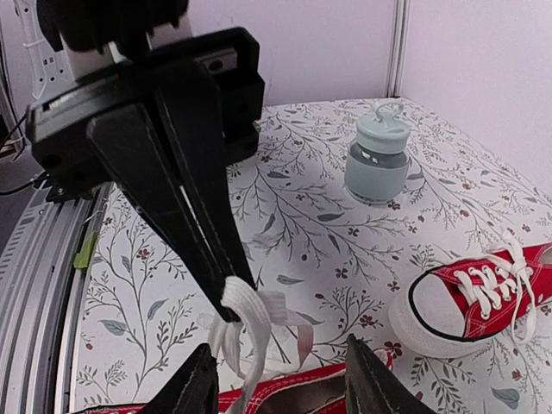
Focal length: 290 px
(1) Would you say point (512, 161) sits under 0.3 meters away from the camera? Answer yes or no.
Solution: no
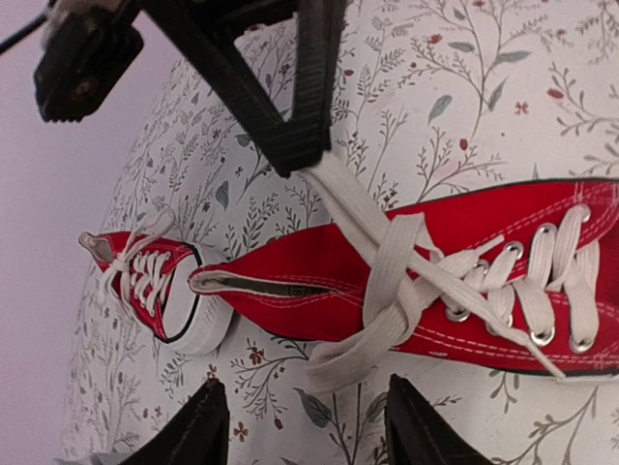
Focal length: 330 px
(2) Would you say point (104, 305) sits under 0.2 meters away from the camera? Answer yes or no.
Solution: no
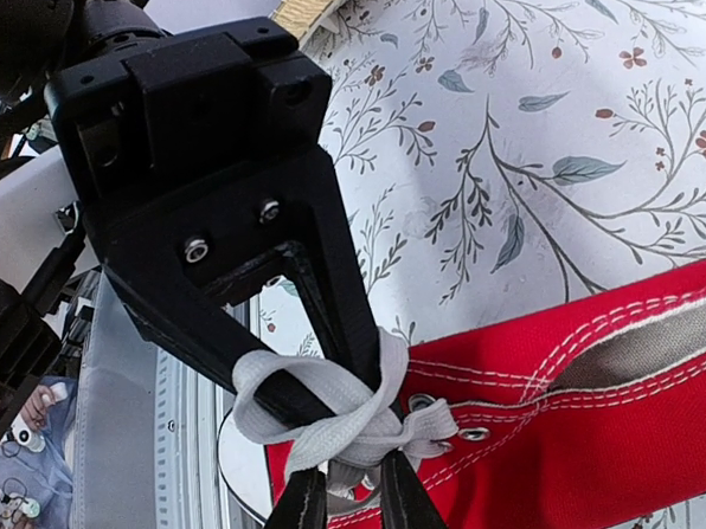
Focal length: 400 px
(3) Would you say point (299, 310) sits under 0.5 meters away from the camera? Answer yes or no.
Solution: yes
